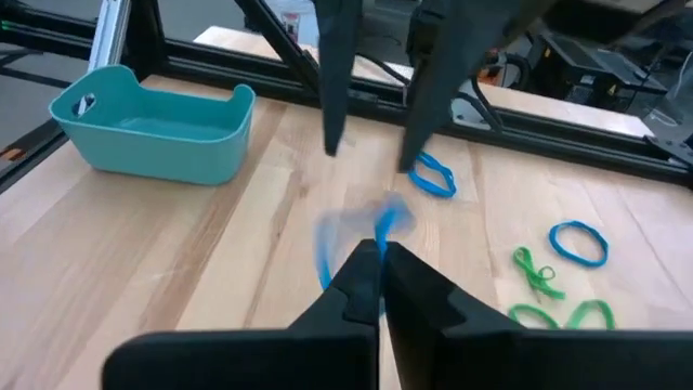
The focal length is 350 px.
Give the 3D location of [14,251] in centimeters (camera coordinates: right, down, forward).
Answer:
(-24.0, 3.9, 25.0)

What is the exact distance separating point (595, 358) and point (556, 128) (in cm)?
52.5

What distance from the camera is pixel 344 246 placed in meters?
0.30

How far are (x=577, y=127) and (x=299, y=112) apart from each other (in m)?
0.39

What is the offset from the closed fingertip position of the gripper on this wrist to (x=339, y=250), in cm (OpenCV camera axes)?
(-1.8, 2.7, 18.9)

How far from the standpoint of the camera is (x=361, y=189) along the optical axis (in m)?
0.36

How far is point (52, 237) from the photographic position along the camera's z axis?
0.863ft

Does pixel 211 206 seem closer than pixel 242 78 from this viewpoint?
Yes

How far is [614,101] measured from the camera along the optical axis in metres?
1.77

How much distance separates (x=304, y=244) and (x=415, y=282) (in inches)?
8.89

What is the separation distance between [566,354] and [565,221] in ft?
1.30

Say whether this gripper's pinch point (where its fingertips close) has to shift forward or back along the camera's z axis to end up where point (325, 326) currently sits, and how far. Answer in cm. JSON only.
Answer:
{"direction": "back", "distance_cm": 5.0}

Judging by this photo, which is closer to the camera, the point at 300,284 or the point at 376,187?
the point at 300,284

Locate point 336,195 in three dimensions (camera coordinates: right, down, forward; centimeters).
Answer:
(-1.2, -0.1, 34.4)

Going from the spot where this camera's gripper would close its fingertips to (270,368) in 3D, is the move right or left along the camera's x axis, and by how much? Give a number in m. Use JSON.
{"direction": "left", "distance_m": 0.018}

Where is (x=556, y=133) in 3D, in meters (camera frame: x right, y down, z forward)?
(0.282, -0.086, 0.474)

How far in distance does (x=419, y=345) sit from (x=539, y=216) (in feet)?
1.17

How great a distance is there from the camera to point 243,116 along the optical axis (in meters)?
0.35

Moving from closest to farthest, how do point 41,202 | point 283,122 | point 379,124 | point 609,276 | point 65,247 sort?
1. point 65,247
2. point 41,202
3. point 609,276
4. point 283,122
5. point 379,124

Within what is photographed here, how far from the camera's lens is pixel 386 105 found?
447 mm

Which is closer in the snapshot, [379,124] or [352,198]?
[352,198]

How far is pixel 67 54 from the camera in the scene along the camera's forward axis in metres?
0.44

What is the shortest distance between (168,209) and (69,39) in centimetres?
32.2

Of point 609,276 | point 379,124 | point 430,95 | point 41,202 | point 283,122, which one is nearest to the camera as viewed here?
point 430,95

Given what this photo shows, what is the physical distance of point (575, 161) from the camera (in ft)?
1.50

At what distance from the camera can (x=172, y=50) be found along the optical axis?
1.494ft

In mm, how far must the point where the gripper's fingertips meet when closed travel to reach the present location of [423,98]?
53
